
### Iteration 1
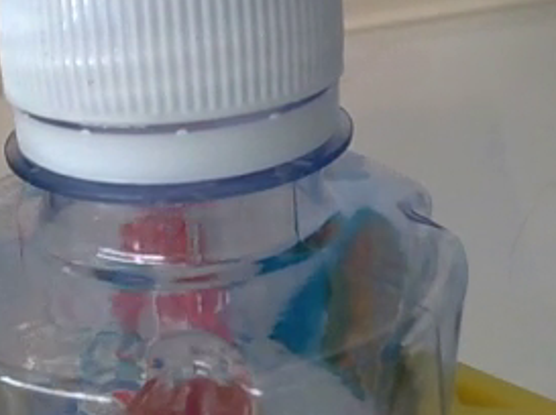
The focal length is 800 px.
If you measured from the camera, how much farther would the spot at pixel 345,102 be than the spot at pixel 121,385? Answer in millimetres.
516 mm

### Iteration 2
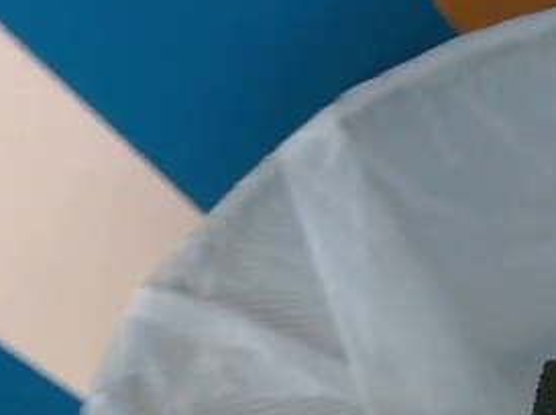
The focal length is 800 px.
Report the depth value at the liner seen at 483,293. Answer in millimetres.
325 mm

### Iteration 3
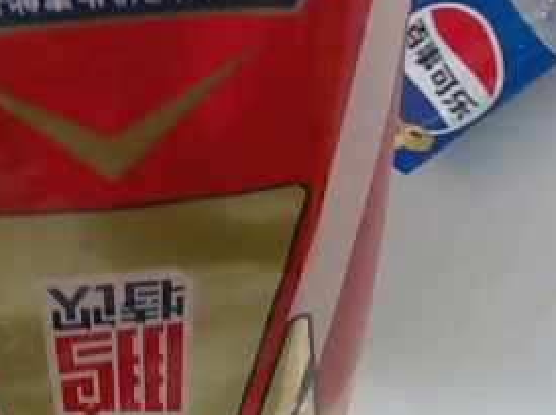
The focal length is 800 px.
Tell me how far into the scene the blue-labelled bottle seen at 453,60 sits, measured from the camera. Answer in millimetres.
311 mm
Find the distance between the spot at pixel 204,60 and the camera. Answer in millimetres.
70 mm
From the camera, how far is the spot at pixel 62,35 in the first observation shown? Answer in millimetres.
74 mm
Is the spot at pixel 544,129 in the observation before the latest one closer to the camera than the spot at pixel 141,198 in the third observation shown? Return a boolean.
false

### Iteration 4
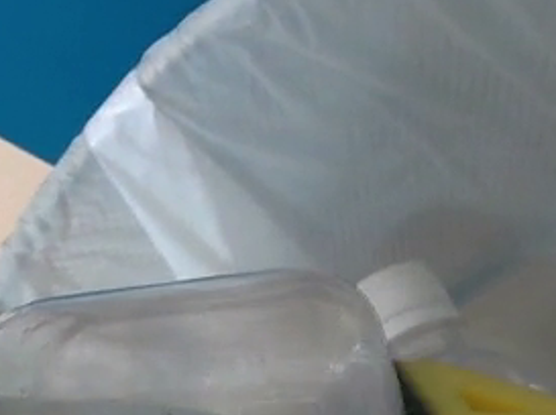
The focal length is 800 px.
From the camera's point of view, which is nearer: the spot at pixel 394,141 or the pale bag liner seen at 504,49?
the pale bag liner seen at 504,49
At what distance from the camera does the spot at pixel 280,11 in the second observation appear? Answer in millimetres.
344 mm
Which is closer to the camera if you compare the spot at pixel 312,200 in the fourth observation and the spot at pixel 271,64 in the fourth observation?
the spot at pixel 271,64 in the fourth observation
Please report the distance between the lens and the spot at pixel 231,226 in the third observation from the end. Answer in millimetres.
289 mm
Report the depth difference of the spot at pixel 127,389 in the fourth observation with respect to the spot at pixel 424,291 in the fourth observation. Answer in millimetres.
-162 mm
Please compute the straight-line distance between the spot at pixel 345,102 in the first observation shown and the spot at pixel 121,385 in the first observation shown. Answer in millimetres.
528 mm
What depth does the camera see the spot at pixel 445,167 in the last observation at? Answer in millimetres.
243 mm
